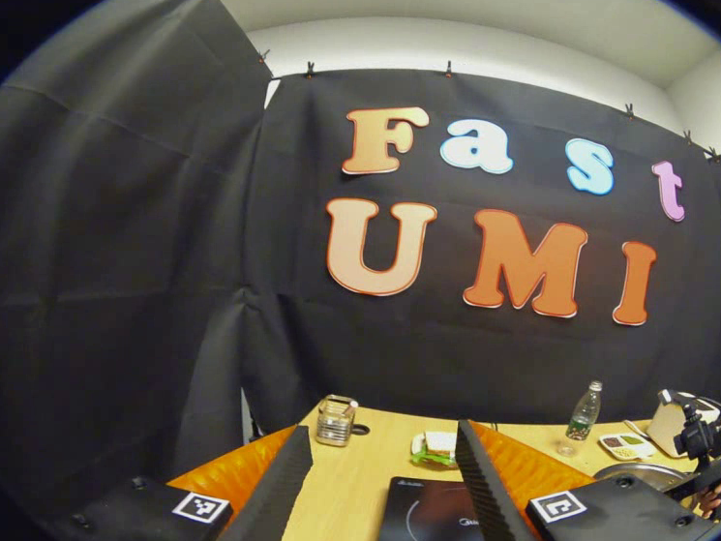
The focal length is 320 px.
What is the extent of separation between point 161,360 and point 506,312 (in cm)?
88.9

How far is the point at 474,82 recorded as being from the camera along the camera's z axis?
2.634 ft

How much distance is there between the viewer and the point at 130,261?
48.6cm

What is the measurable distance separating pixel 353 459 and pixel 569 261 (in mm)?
790

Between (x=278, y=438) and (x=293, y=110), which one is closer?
(x=278, y=438)

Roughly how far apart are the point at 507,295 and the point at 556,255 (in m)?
0.193

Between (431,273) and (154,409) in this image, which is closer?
(154,409)

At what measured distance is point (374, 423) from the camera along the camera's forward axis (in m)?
0.704

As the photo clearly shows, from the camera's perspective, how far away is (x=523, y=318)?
0.766m

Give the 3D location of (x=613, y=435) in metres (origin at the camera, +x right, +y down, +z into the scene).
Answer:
(0.692, 0.503, 0.515)

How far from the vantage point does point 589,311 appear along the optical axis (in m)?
0.712

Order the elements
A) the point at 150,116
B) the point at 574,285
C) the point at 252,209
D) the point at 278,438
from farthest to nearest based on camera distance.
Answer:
the point at 252,209 → the point at 574,285 → the point at 150,116 → the point at 278,438

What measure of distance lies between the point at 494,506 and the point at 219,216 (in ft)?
2.852

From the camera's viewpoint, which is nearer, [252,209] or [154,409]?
[154,409]

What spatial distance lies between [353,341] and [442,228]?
17.48 inches

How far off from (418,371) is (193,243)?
730 millimetres

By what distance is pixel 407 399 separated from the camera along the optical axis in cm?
84.6

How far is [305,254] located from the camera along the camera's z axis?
906 millimetres

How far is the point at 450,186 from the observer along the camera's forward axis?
799 mm

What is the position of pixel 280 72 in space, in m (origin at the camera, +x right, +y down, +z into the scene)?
(-0.329, -0.899, 0.963)

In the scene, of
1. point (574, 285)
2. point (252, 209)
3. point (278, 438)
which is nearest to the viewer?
point (278, 438)

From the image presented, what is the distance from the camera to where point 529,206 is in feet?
2.445

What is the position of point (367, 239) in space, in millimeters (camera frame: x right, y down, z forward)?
(18, -98, 860)
